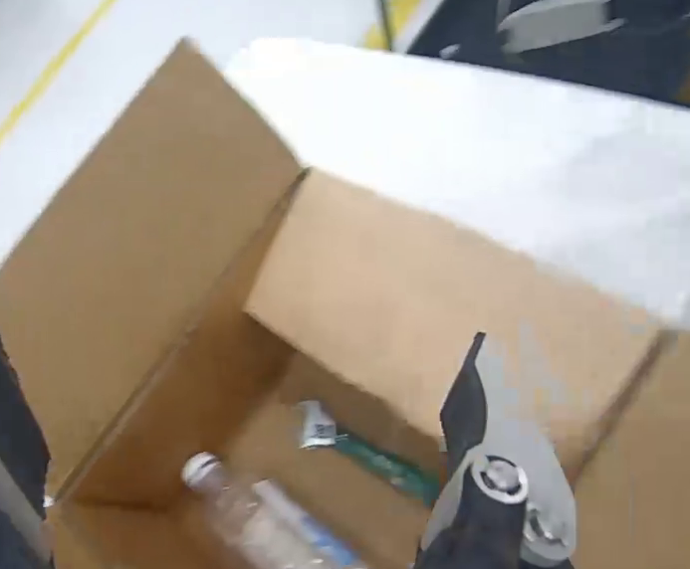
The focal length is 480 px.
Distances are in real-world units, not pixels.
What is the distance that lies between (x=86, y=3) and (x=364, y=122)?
2402 mm

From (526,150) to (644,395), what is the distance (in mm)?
329

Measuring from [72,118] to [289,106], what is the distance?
1.623m

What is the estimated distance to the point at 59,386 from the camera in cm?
27.1

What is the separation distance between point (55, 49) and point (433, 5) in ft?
5.662

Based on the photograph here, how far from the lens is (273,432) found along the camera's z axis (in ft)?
1.422

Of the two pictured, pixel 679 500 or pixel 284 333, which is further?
pixel 284 333

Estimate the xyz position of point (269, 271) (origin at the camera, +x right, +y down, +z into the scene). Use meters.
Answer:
(-0.055, -0.010, 0.351)

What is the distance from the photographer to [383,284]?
1.008 feet

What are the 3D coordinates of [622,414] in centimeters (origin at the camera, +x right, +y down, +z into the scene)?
(12.8, 6.1, 24.9)

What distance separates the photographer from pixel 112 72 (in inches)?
73.18

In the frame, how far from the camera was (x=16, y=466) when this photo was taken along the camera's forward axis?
78mm

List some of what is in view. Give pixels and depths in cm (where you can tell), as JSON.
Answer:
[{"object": "clear plastic bottle", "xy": [258, 520]}, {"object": "open brown cardboard box", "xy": [407, 281], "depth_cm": 30.4}]

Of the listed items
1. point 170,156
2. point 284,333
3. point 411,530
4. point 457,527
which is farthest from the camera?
point 411,530

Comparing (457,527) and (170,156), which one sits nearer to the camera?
(457,527)

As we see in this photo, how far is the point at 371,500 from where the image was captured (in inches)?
15.56

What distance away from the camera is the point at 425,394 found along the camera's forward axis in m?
0.275

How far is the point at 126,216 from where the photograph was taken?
0.283m
